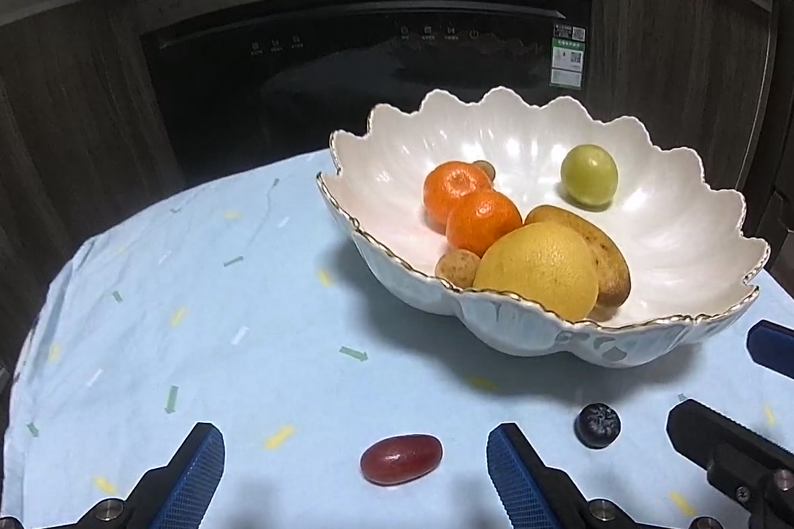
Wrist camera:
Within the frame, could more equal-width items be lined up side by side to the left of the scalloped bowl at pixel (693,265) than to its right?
yes
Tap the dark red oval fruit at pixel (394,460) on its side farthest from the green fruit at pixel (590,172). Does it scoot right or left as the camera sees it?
right
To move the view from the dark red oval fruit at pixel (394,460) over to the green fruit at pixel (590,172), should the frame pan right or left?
right
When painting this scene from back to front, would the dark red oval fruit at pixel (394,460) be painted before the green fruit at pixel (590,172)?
no
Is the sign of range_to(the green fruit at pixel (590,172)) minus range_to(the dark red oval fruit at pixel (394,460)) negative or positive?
positive
